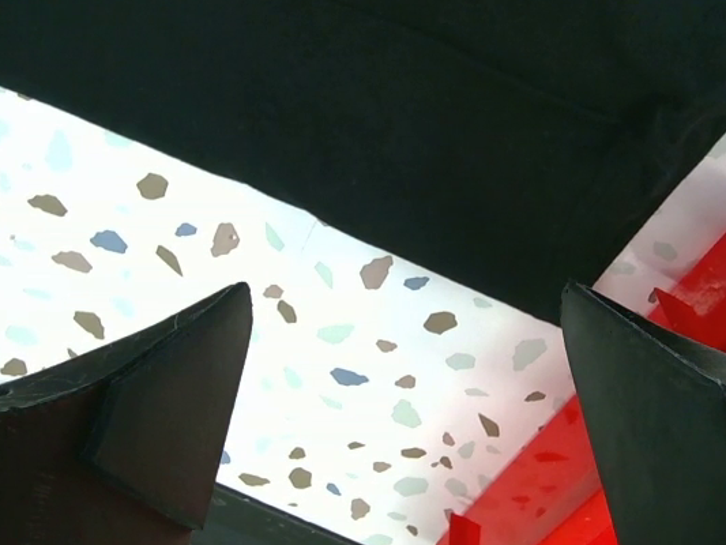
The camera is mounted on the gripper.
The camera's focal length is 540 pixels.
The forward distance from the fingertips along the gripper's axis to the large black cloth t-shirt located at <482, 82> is nine centimetres.
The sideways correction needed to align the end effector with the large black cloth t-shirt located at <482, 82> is three centimetres right.
